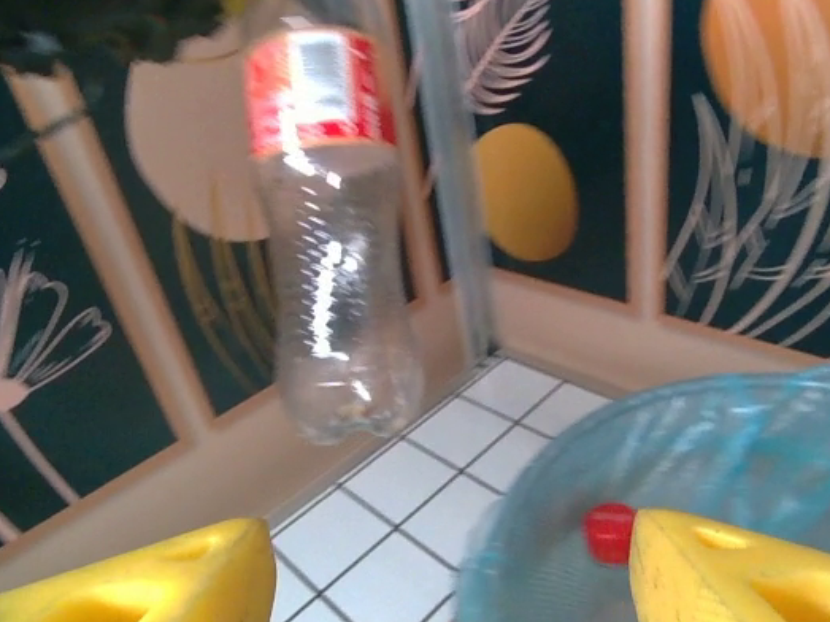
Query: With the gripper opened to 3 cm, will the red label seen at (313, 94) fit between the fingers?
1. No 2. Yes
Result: 1.
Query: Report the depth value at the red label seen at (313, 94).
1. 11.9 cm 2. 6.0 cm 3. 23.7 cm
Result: 3.
